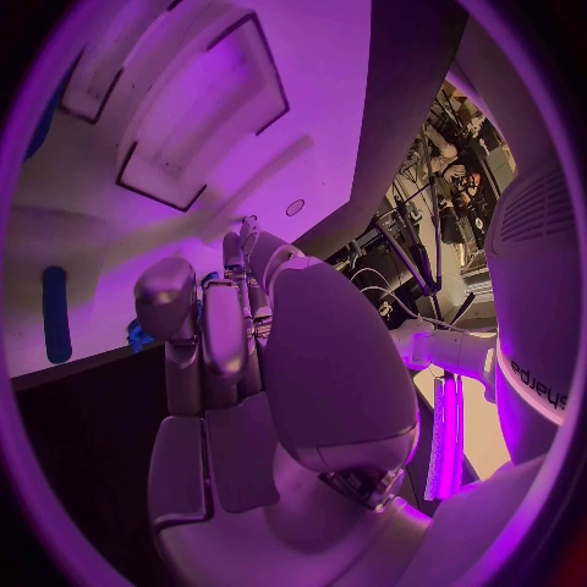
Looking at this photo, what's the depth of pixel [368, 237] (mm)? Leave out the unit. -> 1233
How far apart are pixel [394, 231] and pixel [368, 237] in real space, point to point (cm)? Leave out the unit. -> 31.6
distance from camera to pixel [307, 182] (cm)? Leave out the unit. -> 14.4
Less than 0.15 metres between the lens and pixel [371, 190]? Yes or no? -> No.
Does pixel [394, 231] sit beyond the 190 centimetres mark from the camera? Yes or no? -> No.
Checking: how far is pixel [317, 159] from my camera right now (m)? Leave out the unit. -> 0.124
